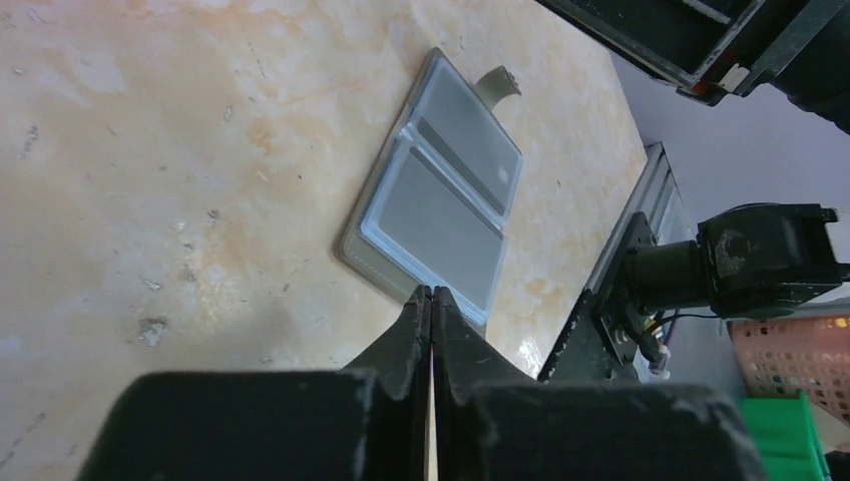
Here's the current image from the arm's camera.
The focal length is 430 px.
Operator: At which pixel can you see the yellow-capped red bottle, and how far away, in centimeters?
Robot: no yellow-capped red bottle visible
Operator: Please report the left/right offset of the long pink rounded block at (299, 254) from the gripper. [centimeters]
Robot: long pink rounded block not found
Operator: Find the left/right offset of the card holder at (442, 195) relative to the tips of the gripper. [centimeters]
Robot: 0.5 to the right
